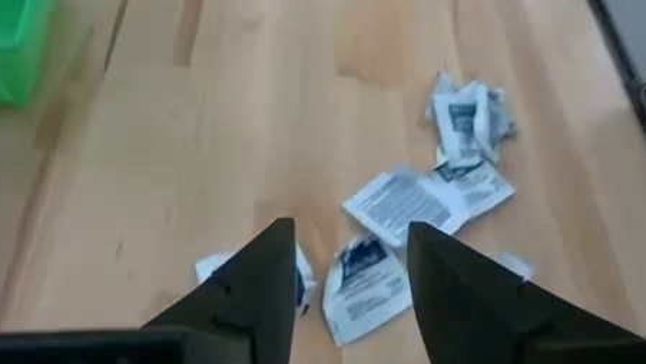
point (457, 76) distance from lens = 322 millimetres
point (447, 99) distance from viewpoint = 294 millimetres
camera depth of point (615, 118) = 343 millimetres
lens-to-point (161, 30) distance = 273 millimetres
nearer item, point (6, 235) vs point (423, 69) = point (6, 235)
